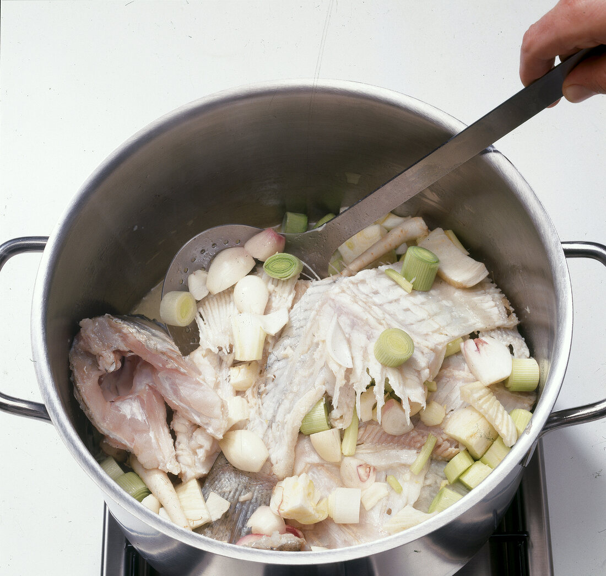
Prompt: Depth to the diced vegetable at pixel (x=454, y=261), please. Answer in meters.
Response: 0.552

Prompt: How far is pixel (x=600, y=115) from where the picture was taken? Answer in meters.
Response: 0.636

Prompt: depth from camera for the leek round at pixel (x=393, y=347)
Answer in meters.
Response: 0.510

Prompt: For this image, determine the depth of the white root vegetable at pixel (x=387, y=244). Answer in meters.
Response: 0.569

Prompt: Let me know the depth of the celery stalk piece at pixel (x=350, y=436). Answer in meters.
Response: 0.523

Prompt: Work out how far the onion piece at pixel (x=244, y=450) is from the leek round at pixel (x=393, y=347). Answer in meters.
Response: 0.105

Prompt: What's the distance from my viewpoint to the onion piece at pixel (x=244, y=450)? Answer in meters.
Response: 0.520

